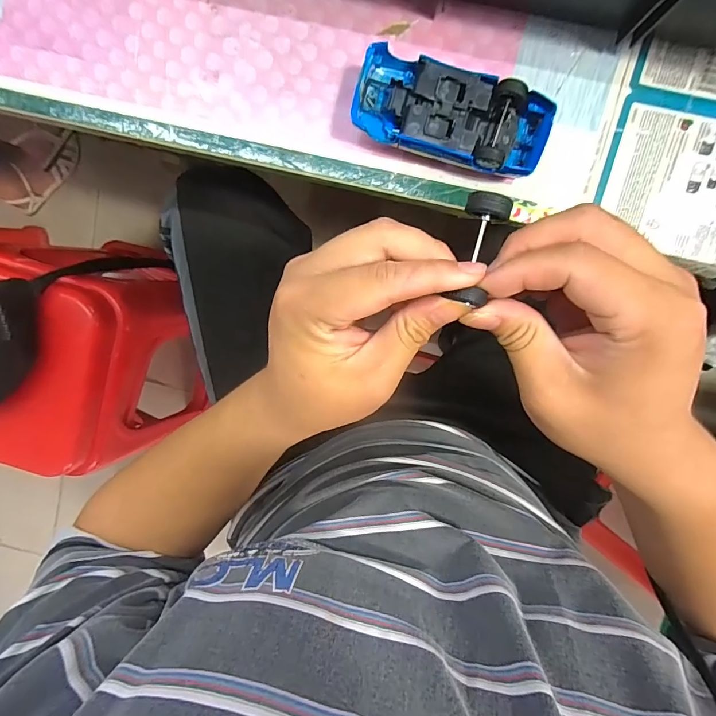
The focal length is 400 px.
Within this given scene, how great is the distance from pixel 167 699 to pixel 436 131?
1.145ft

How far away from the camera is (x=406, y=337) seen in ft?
0.634

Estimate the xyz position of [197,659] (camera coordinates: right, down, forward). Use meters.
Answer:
(-0.079, 0.148, 0.196)

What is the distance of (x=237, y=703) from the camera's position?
17.6 cm

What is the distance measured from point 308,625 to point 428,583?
8.5 cm

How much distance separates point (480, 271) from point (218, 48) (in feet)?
0.945

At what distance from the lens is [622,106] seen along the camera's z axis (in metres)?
0.295

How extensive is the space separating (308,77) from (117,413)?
0.577 metres

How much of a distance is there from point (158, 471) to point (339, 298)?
203mm

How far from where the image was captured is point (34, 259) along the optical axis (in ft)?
2.107

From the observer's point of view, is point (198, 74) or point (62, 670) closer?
point (62, 670)

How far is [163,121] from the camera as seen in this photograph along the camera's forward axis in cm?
32.0

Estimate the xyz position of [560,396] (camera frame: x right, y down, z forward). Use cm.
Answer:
(8.9, 1.7, 17.6)

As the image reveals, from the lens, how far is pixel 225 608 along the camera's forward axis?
0.727 ft

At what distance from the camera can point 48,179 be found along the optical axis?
106.0cm

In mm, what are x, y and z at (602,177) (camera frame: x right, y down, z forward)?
(184, -136, 302)

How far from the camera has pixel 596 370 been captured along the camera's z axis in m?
0.168

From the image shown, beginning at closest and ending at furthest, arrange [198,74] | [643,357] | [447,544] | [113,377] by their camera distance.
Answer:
1. [643,357]
2. [447,544]
3. [198,74]
4. [113,377]

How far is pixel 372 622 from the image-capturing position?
0.216 m

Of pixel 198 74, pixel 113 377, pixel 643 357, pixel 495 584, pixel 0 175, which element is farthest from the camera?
pixel 0 175

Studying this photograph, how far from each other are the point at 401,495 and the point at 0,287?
558mm

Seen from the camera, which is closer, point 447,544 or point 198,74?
point 447,544

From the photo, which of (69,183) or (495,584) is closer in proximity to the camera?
(495,584)
